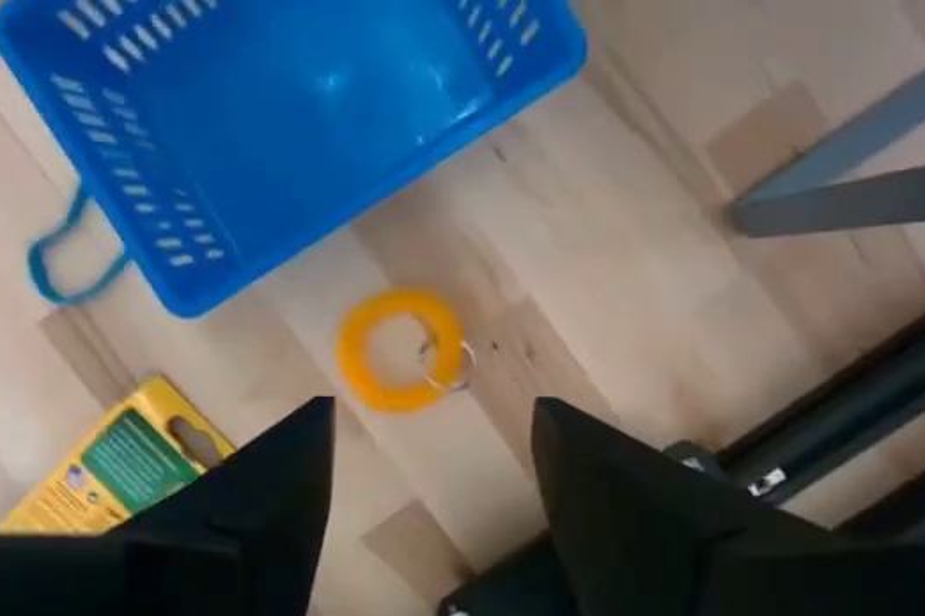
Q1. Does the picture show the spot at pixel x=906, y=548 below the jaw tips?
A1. yes

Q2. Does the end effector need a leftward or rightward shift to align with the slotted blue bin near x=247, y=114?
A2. left

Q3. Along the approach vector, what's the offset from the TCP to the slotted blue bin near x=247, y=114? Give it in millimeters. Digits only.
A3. 148

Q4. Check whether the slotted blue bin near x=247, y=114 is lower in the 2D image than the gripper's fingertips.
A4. no

